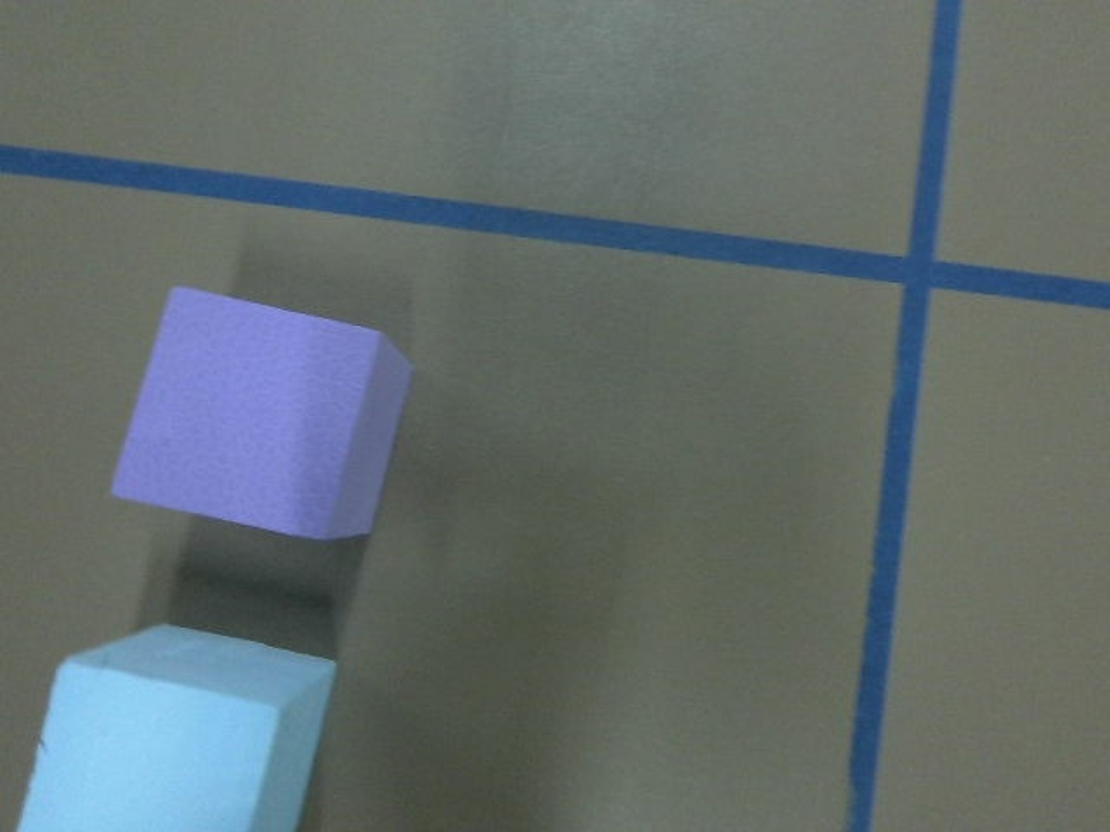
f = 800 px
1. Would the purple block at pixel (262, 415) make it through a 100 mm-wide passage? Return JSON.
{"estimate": true}
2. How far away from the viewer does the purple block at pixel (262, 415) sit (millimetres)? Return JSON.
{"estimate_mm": 220}
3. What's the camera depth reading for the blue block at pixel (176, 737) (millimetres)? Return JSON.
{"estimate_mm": 212}
